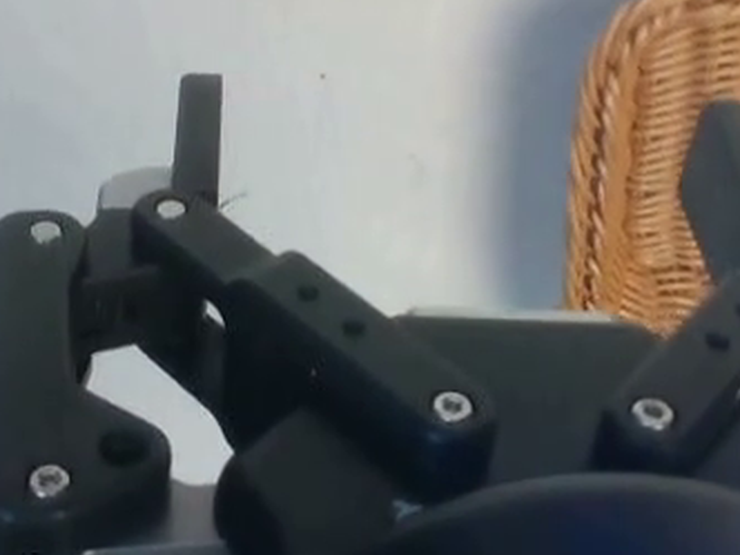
- Find the distance between point <676, 212> and the camera. Use inches.
- About 21.9 inches
- please estimate depth for point <518, 76>
Use inches.
- About 20.8 inches
- How far into the scene is point <520, 150>, counting from the camera in inches?
- About 21.8 inches
- distance from camera to point <524, 215> in inches?
- About 22.6 inches
- How far does the camera sit from point <268, 188> in inches?
- About 22.0 inches
- Point <105, 47> closer than 10 inches to the lens?
- Nope
- Depth to point <491, 235>, please. Use inches.
- About 22.9 inches
